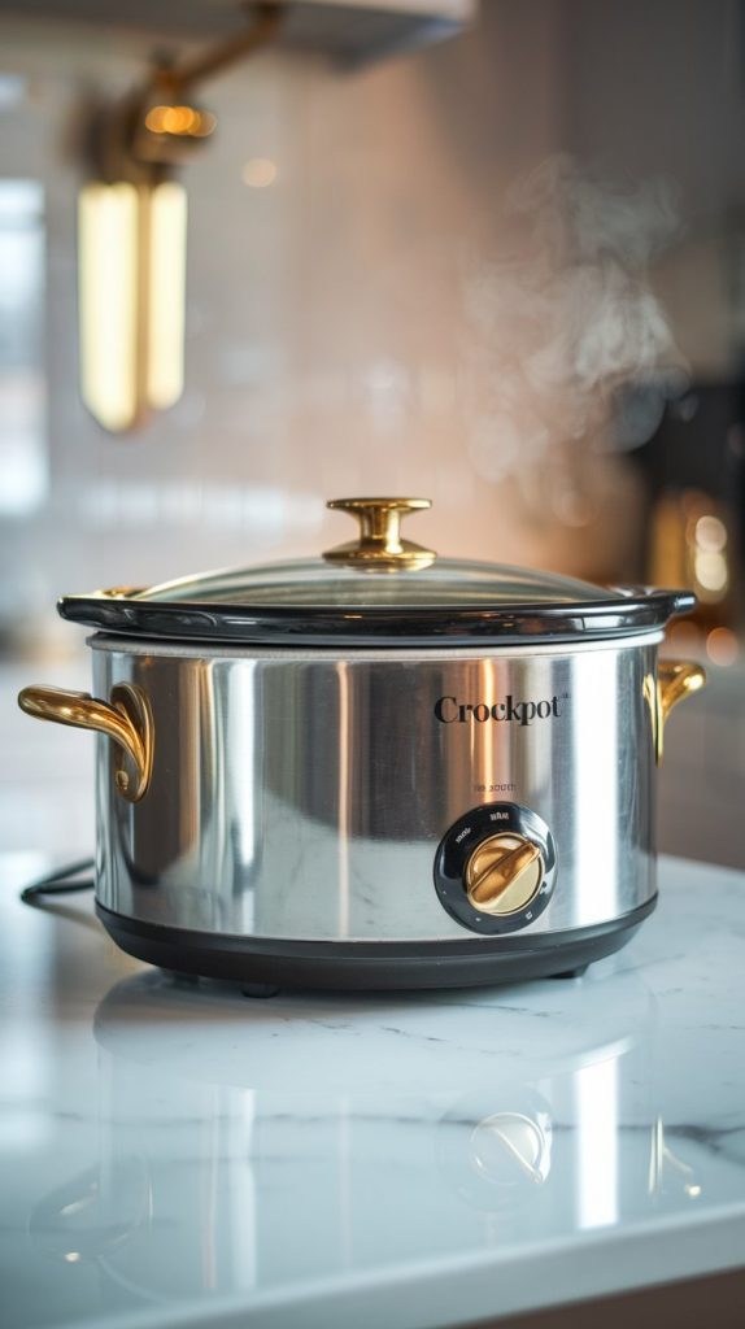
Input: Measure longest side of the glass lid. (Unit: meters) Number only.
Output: 0.38
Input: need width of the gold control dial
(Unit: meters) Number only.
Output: 0.05
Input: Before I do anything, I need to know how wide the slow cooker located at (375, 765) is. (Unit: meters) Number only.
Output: 0.37
